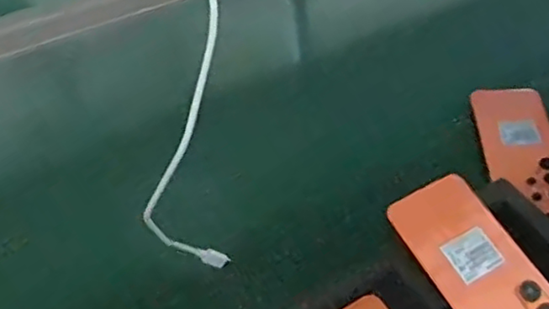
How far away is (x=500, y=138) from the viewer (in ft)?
2.074

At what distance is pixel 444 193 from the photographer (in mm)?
519

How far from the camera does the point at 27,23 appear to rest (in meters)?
1.075

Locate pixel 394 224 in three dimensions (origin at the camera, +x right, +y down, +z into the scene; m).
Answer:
(0.097, 0.056, 0.507)

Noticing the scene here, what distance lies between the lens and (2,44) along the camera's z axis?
1060 millimetres

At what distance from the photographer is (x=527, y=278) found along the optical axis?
477mm

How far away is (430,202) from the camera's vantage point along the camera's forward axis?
516 millimetres

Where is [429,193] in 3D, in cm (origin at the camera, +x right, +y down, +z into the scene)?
(12.9, 3.2, 51.8)

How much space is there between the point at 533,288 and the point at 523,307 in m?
0.017

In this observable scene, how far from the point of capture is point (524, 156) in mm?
614

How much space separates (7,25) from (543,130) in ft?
2.806

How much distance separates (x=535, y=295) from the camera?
467 millimetres

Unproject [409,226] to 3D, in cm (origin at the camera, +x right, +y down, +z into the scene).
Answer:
(10.8, 5.7, 50.4)

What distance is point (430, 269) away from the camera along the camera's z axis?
0.487 meters
